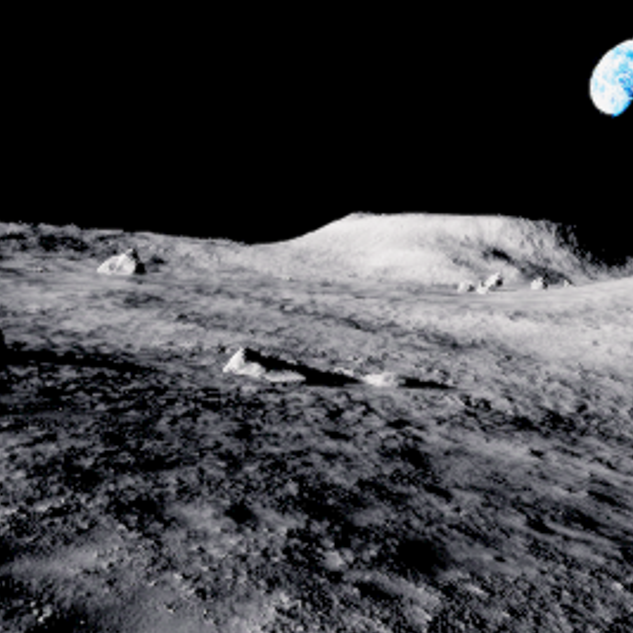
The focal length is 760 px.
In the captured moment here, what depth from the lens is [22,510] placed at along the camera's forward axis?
6.89 meters

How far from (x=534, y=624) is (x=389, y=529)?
8.70ft

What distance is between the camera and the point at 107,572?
222 inches

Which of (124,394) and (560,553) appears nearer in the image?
(560,553)

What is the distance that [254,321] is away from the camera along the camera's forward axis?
63.8 meters

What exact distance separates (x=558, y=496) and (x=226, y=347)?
33593 mm

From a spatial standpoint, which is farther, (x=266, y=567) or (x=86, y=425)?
(x=86, y=425)

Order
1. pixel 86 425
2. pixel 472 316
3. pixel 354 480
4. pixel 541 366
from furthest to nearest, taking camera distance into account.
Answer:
1. pixel 472 316
2. pixel 541 366
3. pixel 86 425
4. pixel 354 480

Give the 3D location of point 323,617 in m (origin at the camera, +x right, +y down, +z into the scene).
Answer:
(0.04, 2.21, 5.38)

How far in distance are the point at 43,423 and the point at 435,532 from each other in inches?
266

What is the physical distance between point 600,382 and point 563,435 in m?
18.7

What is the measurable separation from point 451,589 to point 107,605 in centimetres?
303

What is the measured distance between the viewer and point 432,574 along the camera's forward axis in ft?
22.6

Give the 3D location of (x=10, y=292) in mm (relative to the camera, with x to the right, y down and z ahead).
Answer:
(-31488, -2155, 75337)

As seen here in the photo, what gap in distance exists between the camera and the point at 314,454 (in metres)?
13.1

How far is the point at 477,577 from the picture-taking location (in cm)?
701

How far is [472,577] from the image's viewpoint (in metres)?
6.99

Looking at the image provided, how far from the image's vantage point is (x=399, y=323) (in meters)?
71.4

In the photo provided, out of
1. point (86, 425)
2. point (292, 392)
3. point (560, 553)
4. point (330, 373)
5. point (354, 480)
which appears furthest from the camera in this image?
point (330, 373)

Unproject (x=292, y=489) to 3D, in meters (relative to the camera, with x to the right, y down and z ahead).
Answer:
(-0.33, 2.30, 9.76)

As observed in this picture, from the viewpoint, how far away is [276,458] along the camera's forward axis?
12.0 metres

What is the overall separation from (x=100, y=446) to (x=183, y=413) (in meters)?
5.33

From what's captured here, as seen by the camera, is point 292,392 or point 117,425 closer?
point 117,425
